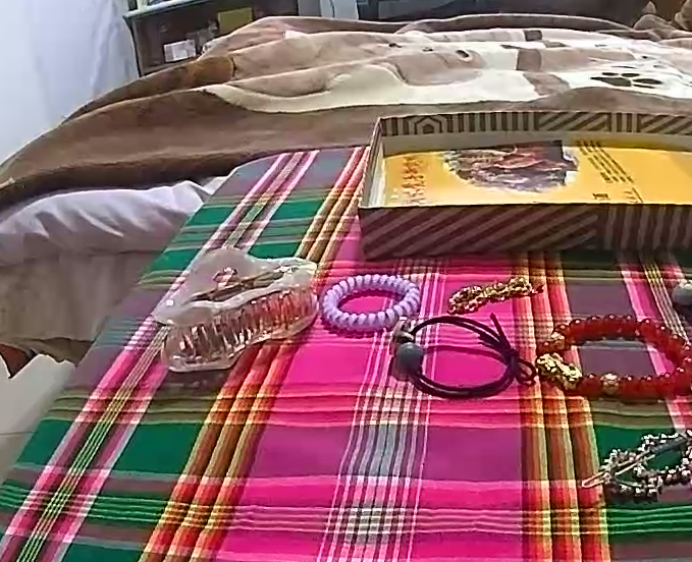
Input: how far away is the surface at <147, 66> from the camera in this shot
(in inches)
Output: 98.0 in
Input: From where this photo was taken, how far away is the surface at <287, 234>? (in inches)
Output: 18.0 in
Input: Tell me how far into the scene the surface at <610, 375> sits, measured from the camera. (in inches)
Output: 10.2 in
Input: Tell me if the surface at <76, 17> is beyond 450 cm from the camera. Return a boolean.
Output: false
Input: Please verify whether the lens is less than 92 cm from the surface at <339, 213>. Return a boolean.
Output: true
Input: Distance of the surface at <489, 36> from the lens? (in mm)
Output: 1617 mm
